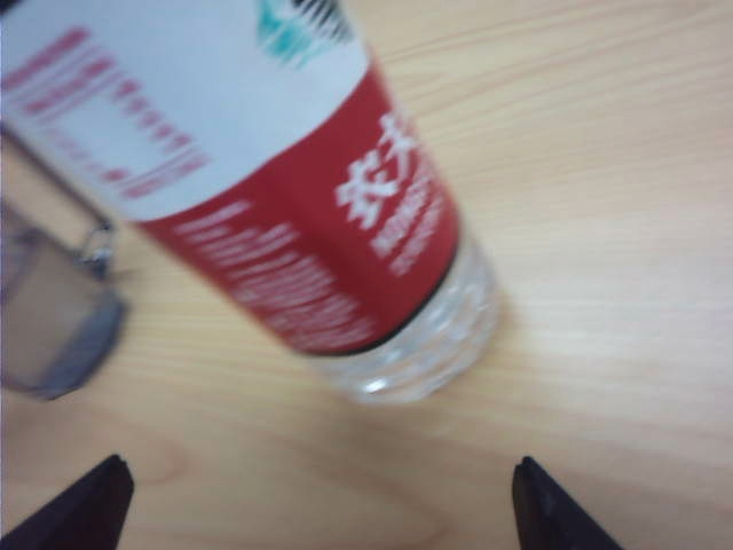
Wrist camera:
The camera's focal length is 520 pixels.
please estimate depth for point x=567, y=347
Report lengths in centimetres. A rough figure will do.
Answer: In this image, the depth of point x=567, y=347 is roughly 14 centimeters.
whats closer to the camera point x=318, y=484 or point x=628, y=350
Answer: Looking at point x=318, y=484 and point x=628, y=350, what sits nearer the lens is point x=628, y=350.
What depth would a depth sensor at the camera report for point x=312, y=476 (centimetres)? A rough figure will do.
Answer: The camera's distance to point x=312, y=476 comes out to 16 centimeters.
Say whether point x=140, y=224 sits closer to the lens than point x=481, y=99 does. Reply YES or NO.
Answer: YES
